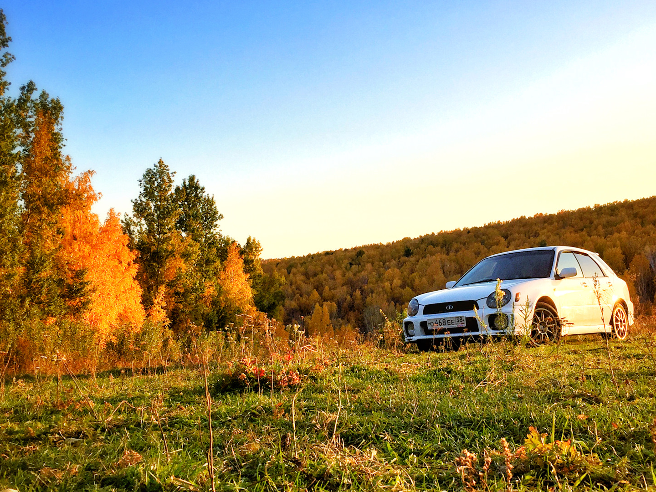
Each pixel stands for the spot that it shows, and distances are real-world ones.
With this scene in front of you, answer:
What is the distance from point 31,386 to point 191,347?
675 cm

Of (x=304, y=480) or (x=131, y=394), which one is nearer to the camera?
(x=304, y=480)

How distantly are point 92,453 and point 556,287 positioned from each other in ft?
21.8

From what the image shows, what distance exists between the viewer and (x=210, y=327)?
33.6 m

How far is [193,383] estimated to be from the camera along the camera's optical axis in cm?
571

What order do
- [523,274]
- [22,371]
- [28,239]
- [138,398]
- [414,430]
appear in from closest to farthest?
1. [414,430]
2. [138,398]
3. [523,274]
4. [22,371]
5. [28,239]

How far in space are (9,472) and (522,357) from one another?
4.64 metres

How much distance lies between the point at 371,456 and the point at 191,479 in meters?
0.90

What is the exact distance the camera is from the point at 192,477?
252 centimetres

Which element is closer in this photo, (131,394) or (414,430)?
(414,430)

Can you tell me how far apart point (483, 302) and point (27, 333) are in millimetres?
15608

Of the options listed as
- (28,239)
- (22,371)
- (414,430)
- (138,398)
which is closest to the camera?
(414,430)

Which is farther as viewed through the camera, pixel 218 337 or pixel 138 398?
pixel 218 337

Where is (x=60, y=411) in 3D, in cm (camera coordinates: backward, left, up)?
(-427, 218, -136)

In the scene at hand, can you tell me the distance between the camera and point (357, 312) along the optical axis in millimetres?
27748

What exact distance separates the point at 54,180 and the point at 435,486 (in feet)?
84.1

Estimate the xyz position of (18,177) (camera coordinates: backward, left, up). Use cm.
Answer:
(-2088, 1229, 274)

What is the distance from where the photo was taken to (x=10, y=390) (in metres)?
5.98

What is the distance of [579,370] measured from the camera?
15.9 ft

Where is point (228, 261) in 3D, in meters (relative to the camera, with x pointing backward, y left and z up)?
(-37.74, 7.30, -1.17)

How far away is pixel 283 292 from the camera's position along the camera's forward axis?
3812 cm

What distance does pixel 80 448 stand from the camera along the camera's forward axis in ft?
10.2

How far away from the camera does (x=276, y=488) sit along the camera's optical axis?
237 cm
